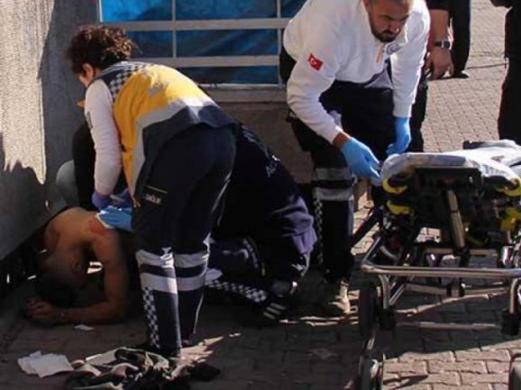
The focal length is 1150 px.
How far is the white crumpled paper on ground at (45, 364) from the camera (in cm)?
514.1
